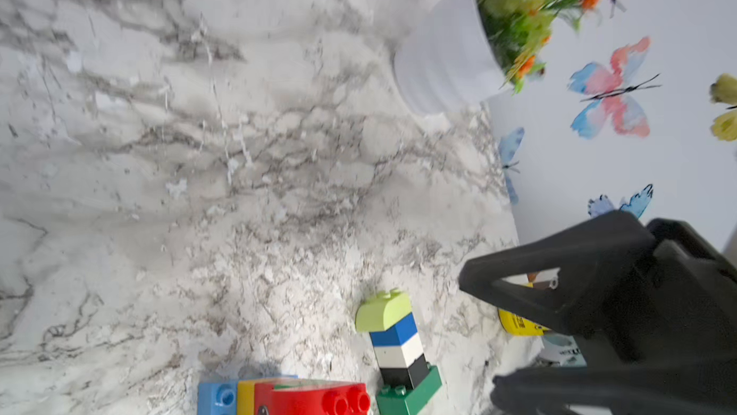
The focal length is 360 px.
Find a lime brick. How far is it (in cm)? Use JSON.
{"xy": [385, 308], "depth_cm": 31.1}
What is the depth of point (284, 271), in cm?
28.2
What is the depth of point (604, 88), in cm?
62.0
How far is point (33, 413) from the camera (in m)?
0.17
